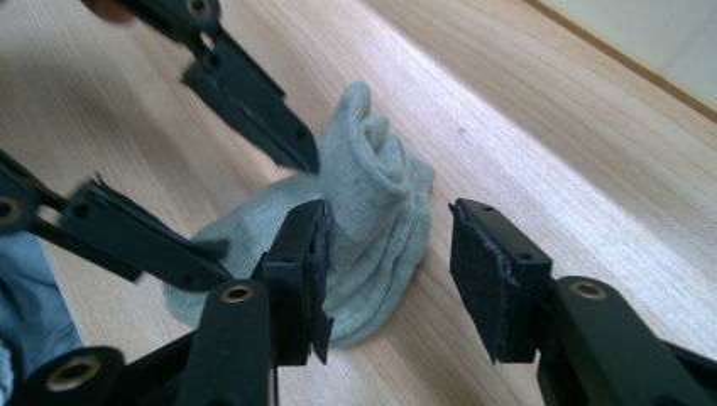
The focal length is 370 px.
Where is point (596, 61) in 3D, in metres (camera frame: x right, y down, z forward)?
(0.088, -0.052, 0.134)

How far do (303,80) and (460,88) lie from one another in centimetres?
6.5

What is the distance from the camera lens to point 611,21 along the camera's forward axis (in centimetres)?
12.3

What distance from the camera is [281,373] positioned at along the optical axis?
121 mm

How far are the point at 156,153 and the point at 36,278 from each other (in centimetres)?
14.5

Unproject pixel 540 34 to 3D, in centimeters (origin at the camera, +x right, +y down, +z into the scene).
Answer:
(7.1, -6.5, 14.2)

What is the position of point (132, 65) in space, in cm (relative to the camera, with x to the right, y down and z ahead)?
(-11.0, -6.8, 17.9)

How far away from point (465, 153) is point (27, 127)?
0.683ft

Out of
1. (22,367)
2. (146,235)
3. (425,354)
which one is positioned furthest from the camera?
(22,367)

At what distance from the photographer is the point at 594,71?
0.133 meters

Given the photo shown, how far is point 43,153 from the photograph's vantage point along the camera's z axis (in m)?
0.173

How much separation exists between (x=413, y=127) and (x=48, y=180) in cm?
16.6

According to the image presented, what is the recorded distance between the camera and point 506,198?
0.411 ft

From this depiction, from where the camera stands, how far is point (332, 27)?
16.2 cm

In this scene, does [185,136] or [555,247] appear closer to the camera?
[555,247]

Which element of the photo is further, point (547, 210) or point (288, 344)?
point (547, 210)

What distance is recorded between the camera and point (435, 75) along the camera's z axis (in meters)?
0.145

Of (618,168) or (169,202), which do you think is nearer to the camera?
(618,168)

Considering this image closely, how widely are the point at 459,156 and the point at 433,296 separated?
0.051 metres

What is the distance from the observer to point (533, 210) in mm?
122

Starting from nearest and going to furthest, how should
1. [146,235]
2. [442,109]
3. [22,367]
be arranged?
[146,235] → [442,109] → [22,367]

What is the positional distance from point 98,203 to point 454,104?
117mm

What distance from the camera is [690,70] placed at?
11.4cm
